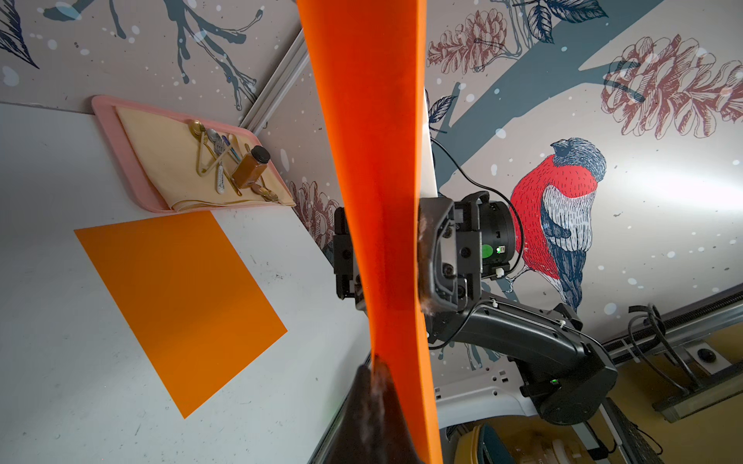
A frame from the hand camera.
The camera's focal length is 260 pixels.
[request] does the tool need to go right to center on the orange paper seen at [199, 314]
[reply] No
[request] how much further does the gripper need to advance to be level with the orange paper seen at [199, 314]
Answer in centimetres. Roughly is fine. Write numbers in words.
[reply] Twenty-six centimetres
